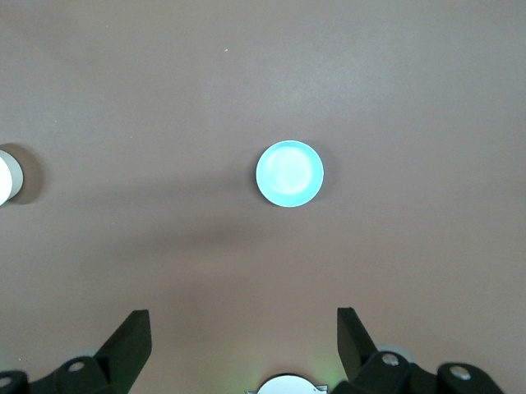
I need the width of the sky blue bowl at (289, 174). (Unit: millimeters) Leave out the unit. 125
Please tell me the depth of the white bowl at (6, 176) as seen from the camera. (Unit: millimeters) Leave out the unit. 561
